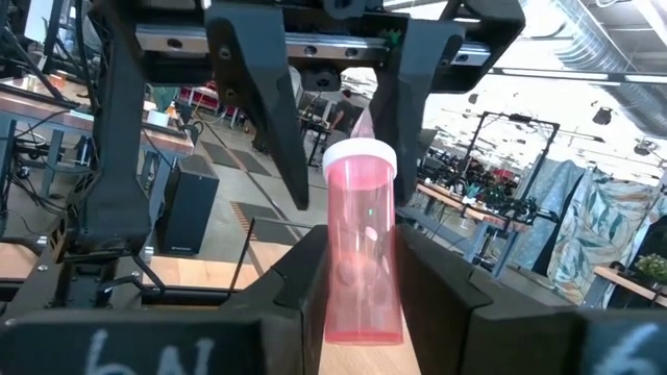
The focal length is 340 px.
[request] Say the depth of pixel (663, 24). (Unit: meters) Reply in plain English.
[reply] It's about 2.84 m away.
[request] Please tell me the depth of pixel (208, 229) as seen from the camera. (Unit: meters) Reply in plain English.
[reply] The depth is 2.46 m.
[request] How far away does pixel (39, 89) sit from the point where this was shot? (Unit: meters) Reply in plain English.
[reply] Around 1.41 m.
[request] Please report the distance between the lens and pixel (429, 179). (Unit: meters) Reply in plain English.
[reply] 3.66 m or so.
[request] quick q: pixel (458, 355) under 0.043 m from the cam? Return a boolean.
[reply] false
